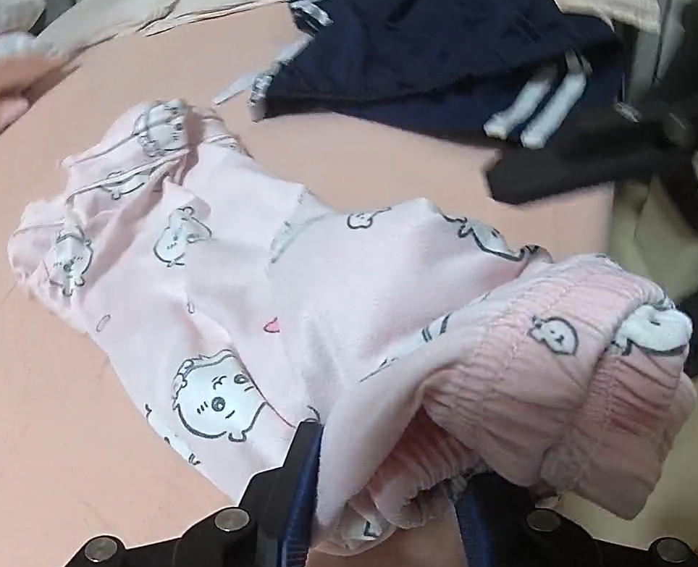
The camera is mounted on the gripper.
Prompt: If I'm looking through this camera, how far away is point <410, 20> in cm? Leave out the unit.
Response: 31

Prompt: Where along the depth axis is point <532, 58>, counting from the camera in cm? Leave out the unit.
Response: 24

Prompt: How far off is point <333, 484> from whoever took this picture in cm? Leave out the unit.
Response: 9

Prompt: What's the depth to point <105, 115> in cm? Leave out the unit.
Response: 44

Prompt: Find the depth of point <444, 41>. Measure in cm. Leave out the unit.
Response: 28

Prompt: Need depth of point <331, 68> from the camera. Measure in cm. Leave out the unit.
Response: 30

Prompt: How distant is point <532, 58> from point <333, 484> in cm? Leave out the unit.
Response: 26

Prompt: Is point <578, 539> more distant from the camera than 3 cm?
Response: Yes.

